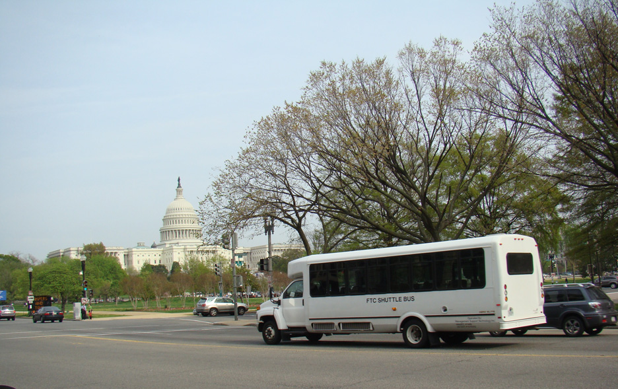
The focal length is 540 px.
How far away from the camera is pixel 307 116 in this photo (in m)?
26.7

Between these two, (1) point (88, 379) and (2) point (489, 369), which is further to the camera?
(1) point (88, 379)

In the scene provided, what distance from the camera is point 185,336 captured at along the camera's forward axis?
22719mm

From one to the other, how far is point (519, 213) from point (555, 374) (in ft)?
90.1

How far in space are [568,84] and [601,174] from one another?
19.3 feet

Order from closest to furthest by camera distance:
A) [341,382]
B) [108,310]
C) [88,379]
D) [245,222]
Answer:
1. [341,382]
2. [88,379]
3. [245,222]
4. [108,310]

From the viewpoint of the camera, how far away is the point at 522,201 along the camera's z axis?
105 feet

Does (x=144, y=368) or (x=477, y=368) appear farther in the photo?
(x=144, y=368)

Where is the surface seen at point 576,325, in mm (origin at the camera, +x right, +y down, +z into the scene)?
(7684, 3761, 15672)

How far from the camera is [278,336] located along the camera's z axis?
16391 millimetres

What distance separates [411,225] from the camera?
37.8m

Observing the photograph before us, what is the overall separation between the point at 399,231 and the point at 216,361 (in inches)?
992

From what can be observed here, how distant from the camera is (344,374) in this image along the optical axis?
9594 millimetres

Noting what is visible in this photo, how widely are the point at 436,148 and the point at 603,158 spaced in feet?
27.1

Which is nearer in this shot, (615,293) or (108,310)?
(615,293)

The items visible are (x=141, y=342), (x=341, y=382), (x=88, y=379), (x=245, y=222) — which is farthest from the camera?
(x=245, y=222)

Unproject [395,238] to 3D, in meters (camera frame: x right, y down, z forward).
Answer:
(6.36, 3.26, 40.19)

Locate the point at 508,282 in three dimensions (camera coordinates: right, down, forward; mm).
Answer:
(4601, 2023, 12547)

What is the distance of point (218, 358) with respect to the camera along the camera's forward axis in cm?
1333

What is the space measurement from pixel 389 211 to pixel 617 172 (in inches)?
473

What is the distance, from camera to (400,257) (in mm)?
14266

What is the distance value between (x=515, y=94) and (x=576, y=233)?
10117 mm

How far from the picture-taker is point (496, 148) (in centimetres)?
2841
